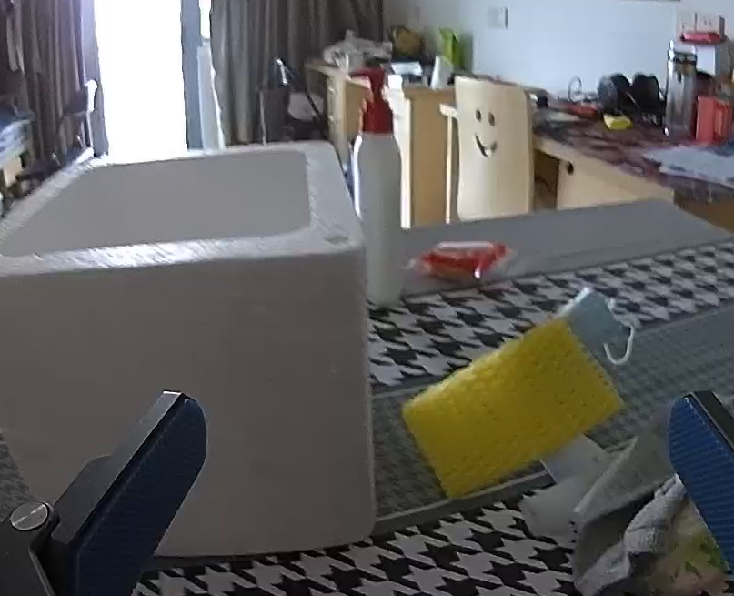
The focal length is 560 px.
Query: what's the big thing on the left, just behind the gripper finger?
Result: It's a white open-topped box that looks like foam.
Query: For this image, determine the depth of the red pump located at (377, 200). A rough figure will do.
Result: 0.45 m.
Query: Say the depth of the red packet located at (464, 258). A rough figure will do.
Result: 0.52 m.
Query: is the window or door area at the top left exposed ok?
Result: No, it's blown out to almost pure white.
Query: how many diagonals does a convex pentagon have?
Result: A convex pentagon has five diagonals.
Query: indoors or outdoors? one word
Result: Indoors
